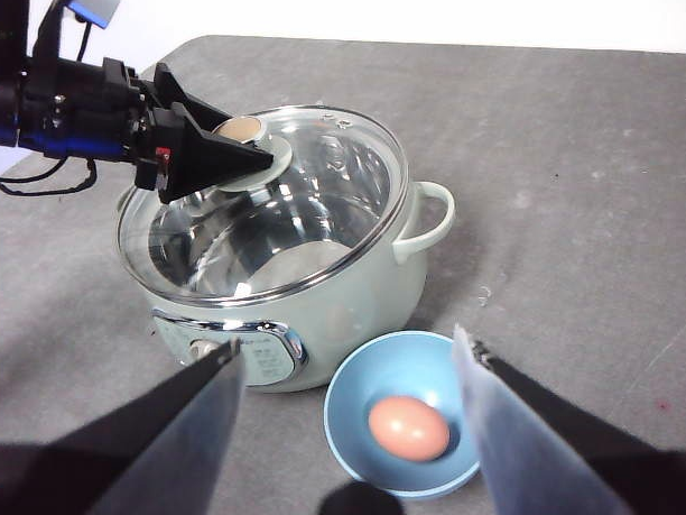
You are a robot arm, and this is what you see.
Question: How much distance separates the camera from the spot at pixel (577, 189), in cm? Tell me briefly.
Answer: In camera coordinates, the spot at pixel (577, 189) has a depth of 53.6 cm.

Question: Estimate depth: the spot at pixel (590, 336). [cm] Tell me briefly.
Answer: The depth of the spot at pixel (590, 336) is 41.5 cm.

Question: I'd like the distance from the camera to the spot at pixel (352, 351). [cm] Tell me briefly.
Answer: Measured from the camera, the spot at pixel (352, 351) is 39.5 cm away.

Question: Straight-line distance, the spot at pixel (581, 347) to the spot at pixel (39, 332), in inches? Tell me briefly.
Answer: distance from the spot at pixel (581, 347) to the spot at pixel (39, 332) is roughly 20.8 in

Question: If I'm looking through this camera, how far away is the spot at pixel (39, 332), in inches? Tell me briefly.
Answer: From where the picture was taken, the spot at pixel (39, 332) is about 21.3 in away.

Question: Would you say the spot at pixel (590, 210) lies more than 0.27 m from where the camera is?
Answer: yes

